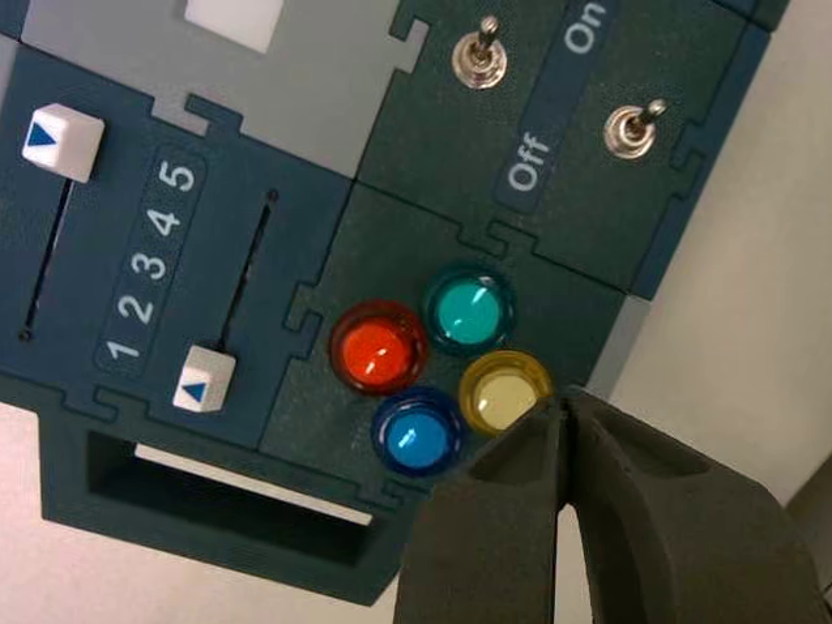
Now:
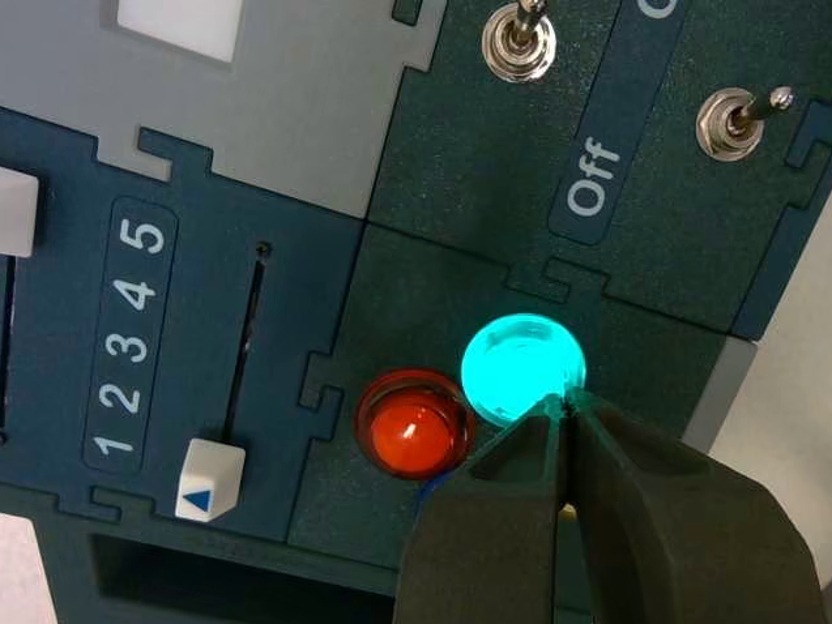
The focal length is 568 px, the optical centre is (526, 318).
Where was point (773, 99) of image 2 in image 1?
[651, 108]
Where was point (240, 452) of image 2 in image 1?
[232, 360]
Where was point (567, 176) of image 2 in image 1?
[509, 160]
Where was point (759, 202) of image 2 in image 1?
[650, 192]
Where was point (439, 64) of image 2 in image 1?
[420, 69]
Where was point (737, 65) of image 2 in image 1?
[634, 90]
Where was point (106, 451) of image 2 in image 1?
[116, 354]
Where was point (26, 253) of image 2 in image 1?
[84, 179]
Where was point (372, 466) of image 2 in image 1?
[340, 382]
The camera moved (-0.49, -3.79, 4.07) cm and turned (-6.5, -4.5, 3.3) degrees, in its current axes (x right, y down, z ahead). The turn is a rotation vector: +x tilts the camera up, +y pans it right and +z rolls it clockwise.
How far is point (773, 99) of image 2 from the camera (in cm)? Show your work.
In image 1: (651, 108)
Lens distortion: small
Without the rotation = (651, 108) rotated by (6.5, 4.5, -3.3) degrees = (691, 17)
Disparity in x = 691 - 773 = -82 px
Pixels from centre = 691 - 526 = 165 px
Depth = (focal length * move right - pixels from centre * move ahead) / disparity = (568 * (-0.49) - 165 * 4.07) / (-82) = (-278.32 - 671.55) / (-82) = -949.87 / (-82) = 11.6 cm
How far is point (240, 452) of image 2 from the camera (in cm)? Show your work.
In image 1: (232, 360)
Lens distortion: small
Without the rotation = (232, 360) rotated by (6.5, 4.5, -3.3) degrees = (288, 310)
Disparity in y = 310 - 452 = -142 px
Pixels from centre = 310 - 318 = -8 px
Depth = (focal length * move down - pixels from centre * move ahead) / disparity = (568 * (-3.79) - (-8) * 4.07) / (-142) = (-2152.72 - (-32.56)) / (-142) = -2120.16 / (-142) = 14.9 cm
